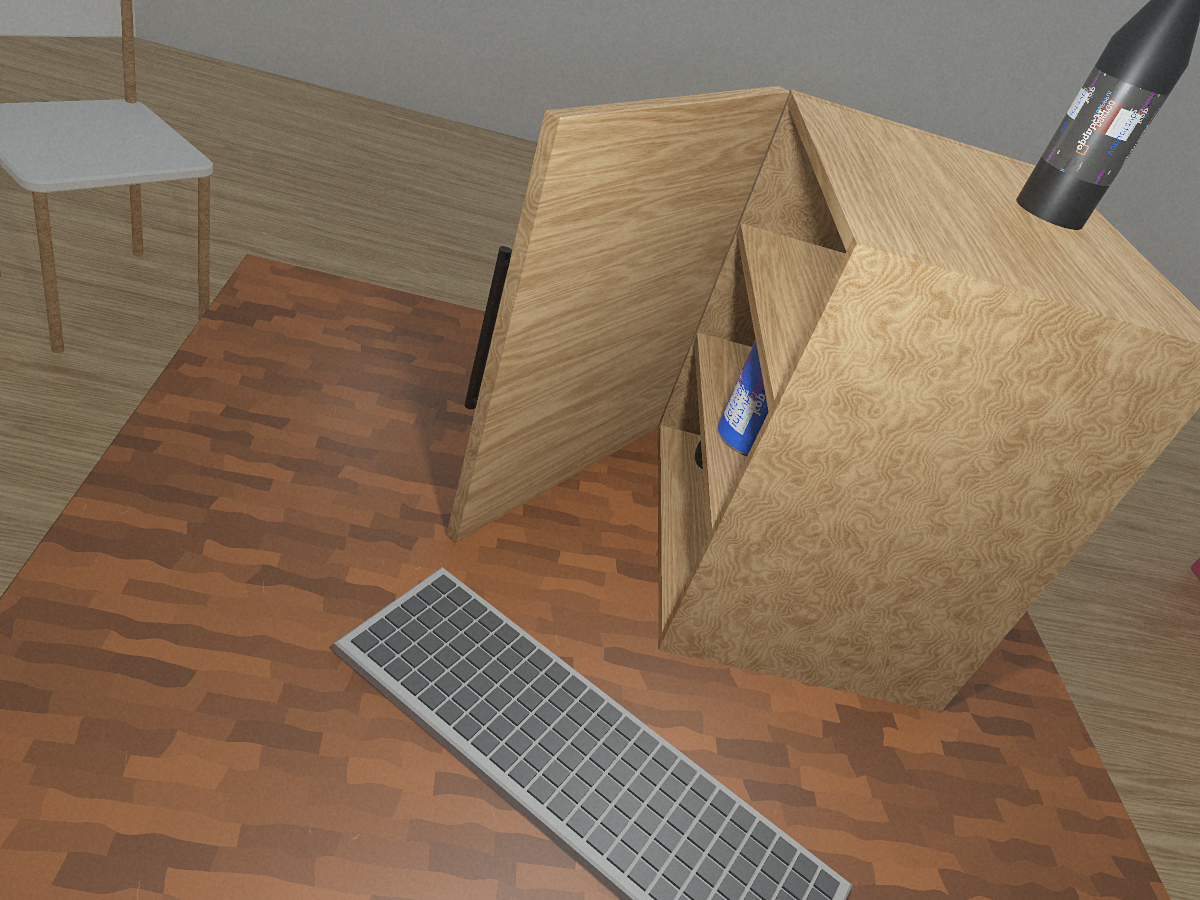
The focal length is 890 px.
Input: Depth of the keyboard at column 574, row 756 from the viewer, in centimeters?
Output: It's roughly 70.1cm from the lens.
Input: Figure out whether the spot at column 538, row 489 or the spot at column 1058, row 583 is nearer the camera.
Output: The spot at column 538, row 489, by the look of it.
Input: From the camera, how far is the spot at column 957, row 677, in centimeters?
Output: 83.6cm.
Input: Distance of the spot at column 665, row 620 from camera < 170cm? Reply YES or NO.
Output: YES
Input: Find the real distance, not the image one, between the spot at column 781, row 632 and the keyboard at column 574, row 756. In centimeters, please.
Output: Somewhere around 22.9cm.
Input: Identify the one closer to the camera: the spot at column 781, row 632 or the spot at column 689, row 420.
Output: The spot at column 781, row 632 is the nearer one.
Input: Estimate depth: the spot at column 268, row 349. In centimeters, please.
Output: Somewhere near 102.5cm.
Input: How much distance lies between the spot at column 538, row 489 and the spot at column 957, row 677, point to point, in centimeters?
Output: Roughly 45.1cm.
